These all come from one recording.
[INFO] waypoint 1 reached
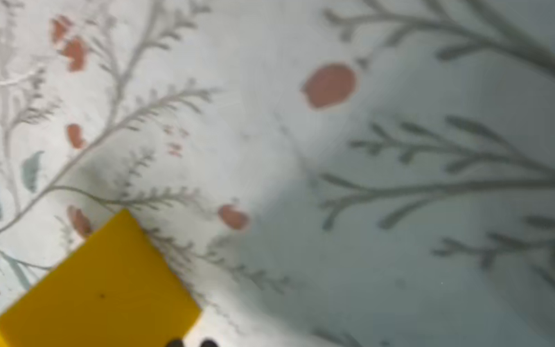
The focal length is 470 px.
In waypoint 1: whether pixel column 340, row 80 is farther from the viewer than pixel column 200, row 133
no
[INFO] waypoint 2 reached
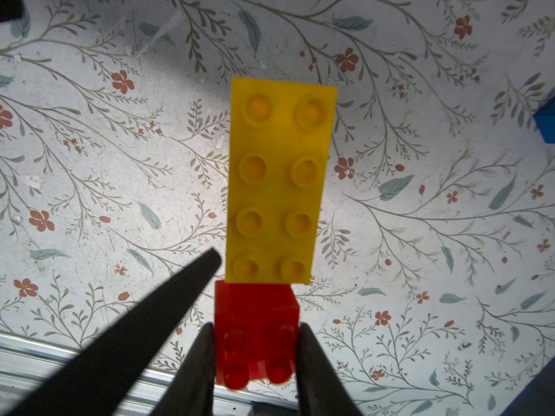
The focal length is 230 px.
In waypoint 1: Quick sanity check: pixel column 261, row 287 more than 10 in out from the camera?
no
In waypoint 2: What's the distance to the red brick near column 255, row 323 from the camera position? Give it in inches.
The red brick near column 255, row 323 sits about 3.3 in away.
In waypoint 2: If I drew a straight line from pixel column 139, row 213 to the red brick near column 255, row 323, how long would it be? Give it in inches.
About 5.9 in apart.
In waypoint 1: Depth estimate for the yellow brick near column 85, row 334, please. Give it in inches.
That's 3.9 in.
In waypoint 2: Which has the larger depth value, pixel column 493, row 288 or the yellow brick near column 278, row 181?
Pixel column 493, row 288, it's more distant.
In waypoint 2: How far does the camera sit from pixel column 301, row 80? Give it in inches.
Close to 6.9 in.
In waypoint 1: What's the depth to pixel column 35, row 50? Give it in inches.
4.0 in from the camera.
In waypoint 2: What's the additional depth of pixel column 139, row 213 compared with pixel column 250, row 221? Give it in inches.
Pixel column 139, row 213 is farther by 4.2 in.
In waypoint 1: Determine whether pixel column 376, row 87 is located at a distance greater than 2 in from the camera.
yes
